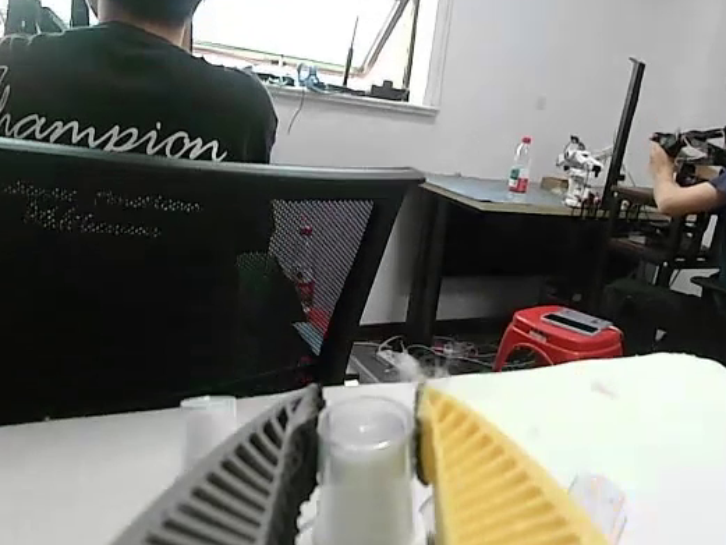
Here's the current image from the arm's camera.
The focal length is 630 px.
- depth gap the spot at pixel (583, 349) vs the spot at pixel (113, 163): 4.1 feet
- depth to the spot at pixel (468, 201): 6.5 feet
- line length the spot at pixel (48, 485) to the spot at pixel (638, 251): 6.5 feet
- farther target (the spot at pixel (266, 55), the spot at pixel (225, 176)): the spot at pixel (266, 55)
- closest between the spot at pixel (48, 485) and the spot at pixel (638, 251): the spot at pixel (48, 485)
